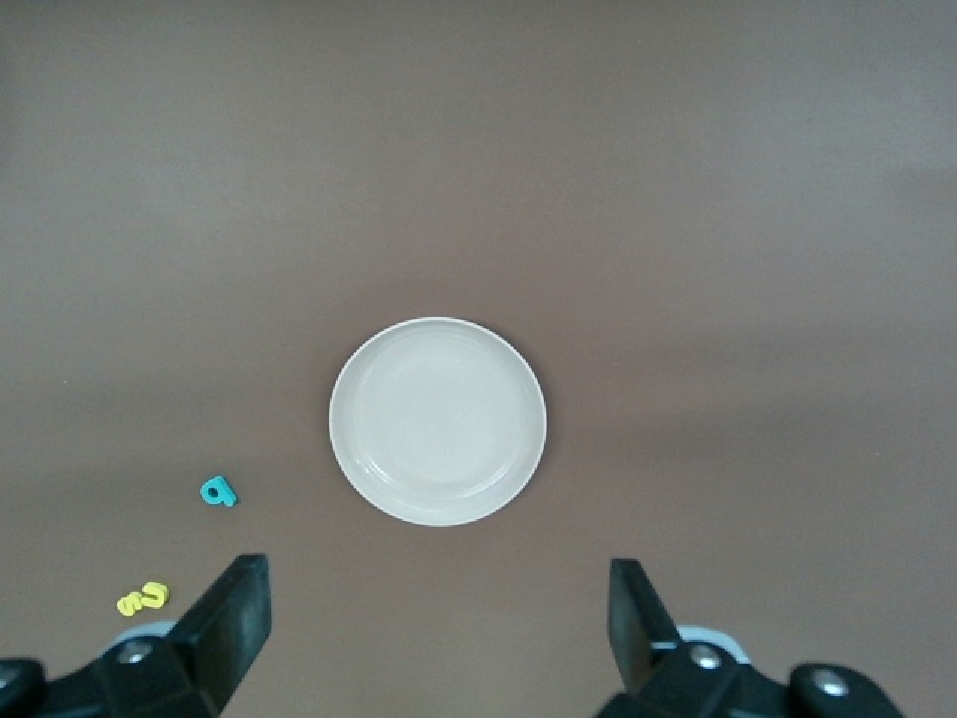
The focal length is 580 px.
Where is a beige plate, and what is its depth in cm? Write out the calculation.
Position in the image: (440, 421)
Opposite edges: (329, 421), (546, 421)
Apparent span = 546 - 329 = 217 px
True span ≈ 19.9 cm
Depth = focal length * true span / apparent span = 580 * 19.9 / 217 = 53.2 cm
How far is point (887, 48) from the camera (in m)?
0.480
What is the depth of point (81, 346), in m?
0.548
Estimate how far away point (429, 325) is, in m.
0.519
